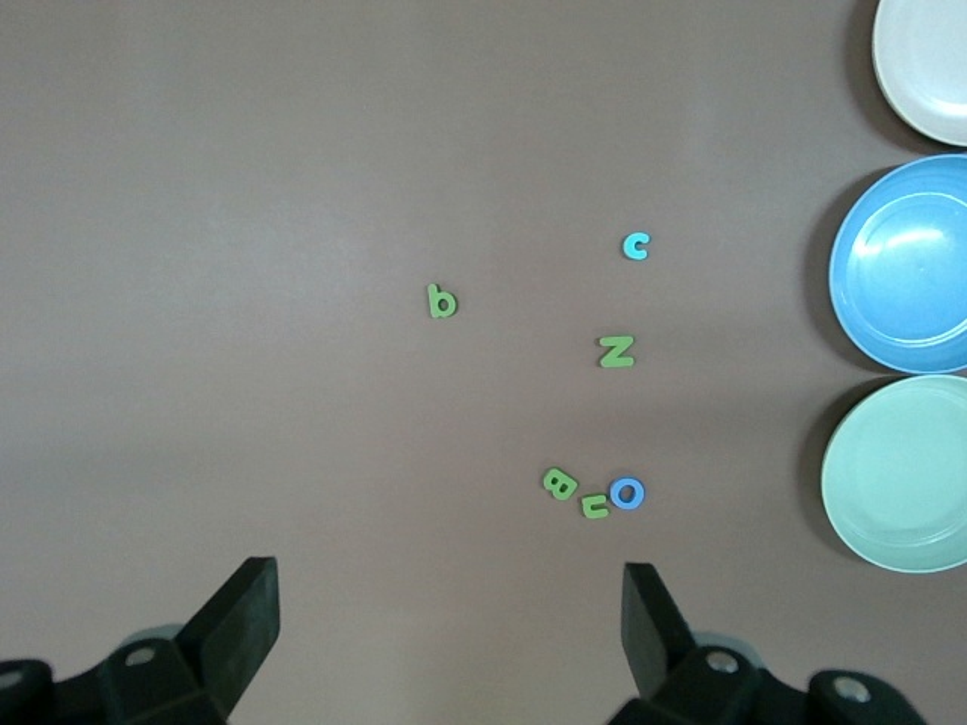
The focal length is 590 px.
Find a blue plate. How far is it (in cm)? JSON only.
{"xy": [898, 263], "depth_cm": 55.2}
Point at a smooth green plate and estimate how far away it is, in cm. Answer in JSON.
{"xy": [895, 464], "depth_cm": 57.9}
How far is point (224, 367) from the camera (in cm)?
58.5
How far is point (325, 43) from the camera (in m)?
0.539
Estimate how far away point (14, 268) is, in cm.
57.6
